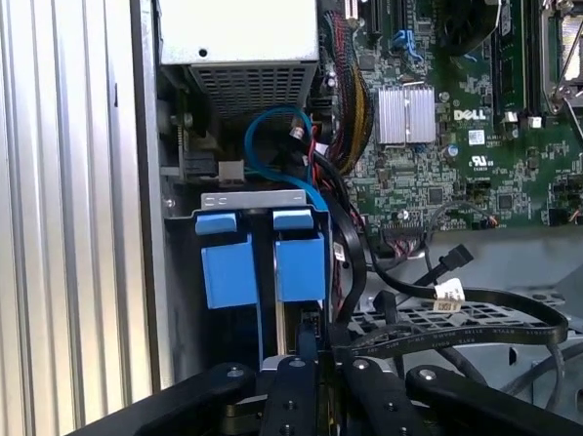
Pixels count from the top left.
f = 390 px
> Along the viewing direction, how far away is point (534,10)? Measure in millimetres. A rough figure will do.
304 mm.
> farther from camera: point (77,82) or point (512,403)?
Point (77,82).
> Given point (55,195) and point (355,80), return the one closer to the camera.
Point (355,80).
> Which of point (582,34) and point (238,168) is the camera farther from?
Point (582,34).
